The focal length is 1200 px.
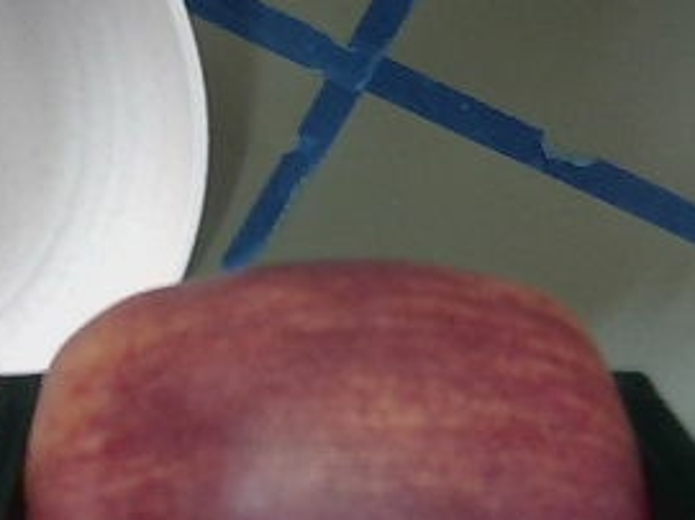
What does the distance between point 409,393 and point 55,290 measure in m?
0.178

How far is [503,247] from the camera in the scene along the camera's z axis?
1.057 ft

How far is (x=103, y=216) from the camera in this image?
0.281 metres

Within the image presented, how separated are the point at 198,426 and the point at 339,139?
0.179 metres

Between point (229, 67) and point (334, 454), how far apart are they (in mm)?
174

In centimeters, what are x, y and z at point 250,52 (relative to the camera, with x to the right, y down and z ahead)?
(-2.3, -4.9, 28.3)

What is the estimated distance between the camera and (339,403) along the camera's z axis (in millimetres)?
127

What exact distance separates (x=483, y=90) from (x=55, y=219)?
4.33 inches

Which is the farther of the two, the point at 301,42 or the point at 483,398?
the point at 301,42

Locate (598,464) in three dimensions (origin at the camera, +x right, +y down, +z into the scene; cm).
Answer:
(2.6, 2.1, 13.2)

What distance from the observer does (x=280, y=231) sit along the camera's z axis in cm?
30.6

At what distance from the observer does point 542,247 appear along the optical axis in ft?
1.065

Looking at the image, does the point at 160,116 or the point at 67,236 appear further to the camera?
the point at 67,236

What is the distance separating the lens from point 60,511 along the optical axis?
12.7 cm

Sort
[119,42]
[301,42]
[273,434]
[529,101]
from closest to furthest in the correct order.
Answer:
[273,434] → [119,42] → [301,42] → [529,101]

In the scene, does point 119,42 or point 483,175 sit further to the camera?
point 483,175

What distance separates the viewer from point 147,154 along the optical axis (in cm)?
26.9

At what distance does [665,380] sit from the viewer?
1.163 feet

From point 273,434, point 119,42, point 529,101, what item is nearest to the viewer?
point 273,434

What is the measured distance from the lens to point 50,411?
0.447 feet

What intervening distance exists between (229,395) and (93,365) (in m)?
0.019

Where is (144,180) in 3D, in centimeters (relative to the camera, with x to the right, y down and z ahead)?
(-4.6, -1.8, 27.1)

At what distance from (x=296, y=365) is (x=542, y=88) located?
0.191 metres
